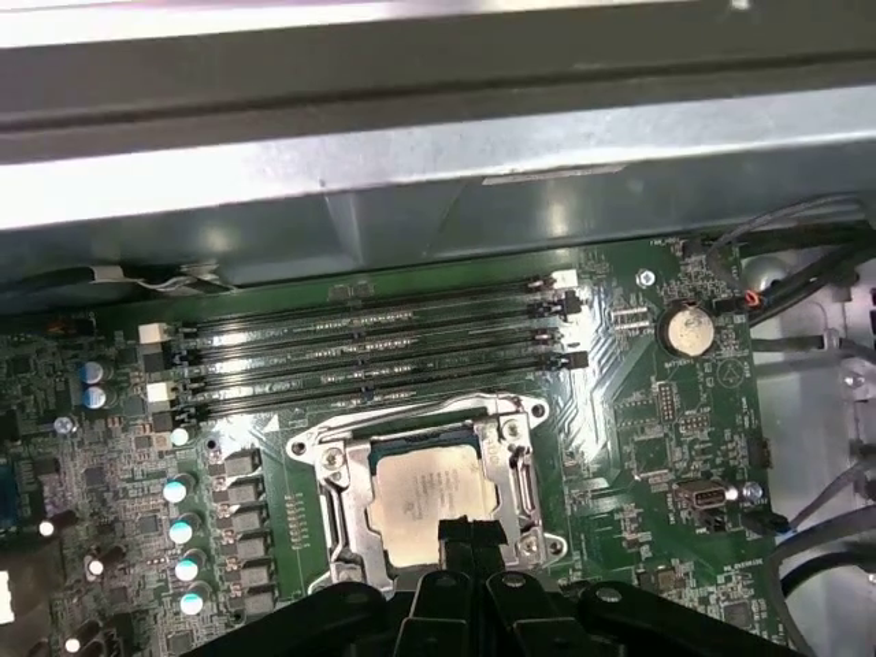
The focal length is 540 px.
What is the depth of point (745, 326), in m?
0.230
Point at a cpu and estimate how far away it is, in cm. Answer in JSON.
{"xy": [426, 497], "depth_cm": 20.6}
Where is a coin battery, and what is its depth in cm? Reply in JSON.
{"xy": [685, 330], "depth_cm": 22.0}
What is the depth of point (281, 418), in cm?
20.8
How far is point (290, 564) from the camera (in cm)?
20.9
